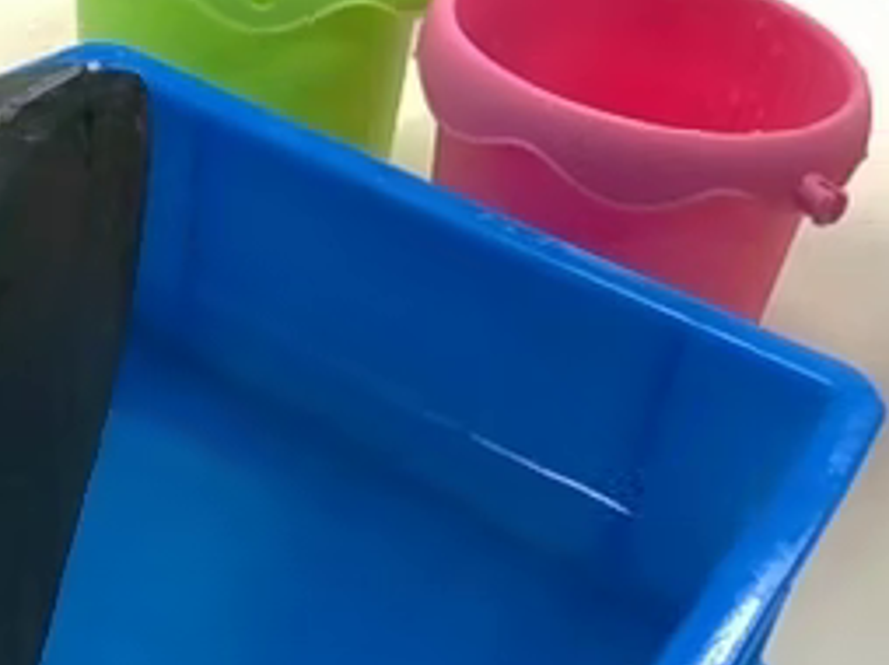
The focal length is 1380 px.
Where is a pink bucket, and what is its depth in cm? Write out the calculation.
Position in the image: (638, 169)
Edge pixels: (427, 18), (841, 189)
Size in pixels = √((841 − 427)² + (189 − 18)²) = 448 px
Physical size ≈ 10.4 cm
Depth = focal length × physical size / size in pixels = 1380 × 10.4 / 448 = 32.0 cm
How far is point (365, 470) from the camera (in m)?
0.297
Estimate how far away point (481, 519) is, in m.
0.288
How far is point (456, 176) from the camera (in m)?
0.326
